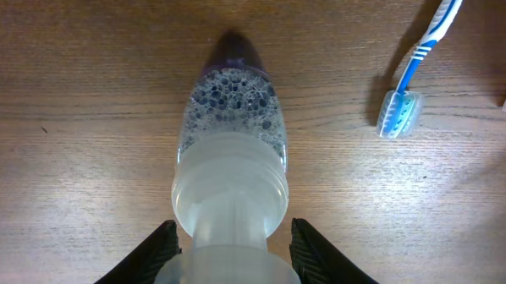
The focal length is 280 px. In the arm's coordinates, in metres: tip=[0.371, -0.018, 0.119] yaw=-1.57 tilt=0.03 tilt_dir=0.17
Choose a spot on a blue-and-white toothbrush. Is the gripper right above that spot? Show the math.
Blue-and-white toothbrush: pixel (401, 109)
Where the gripper would land: (238, 111)
Gap right in the image ≈ 0.117 m
Gap up in the image ≈ 0.009 m
Image right, in the arm's axes = (cos(yaw), sin(yaw)) = (cos(-1.57), sin(-1.57)) = (0.001, -1.000)
Image up, in the arm's axes = (-sin(yaw), cos(yaw)) = (1.000, 0.001)
Move = gap right · image right + gap up · image up = 0.117 · (0.001, -1.000) + 0.009 · (1.000, 0.001) = (0.009, -0.117) m
New position = tip + move = (0.371, -0.018) + (0.009, -0.117) = (0.380, -0.135) m
Length of the move = √(0.009² + (-0.117)²) = 0.117 m
Lined up (within 0.02 m)? 0.117 ≥ 0.02, so no
